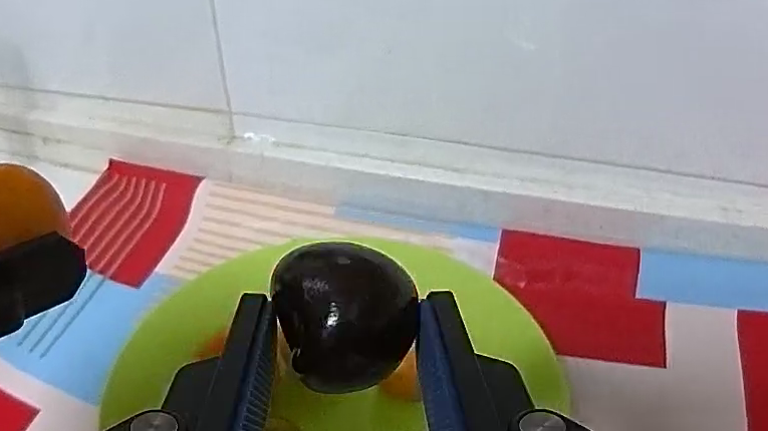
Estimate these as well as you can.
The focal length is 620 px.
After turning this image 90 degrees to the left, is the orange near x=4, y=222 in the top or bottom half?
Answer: bottom
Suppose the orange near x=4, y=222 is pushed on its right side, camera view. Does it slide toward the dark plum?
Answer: no
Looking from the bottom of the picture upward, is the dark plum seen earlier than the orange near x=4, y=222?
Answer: yes
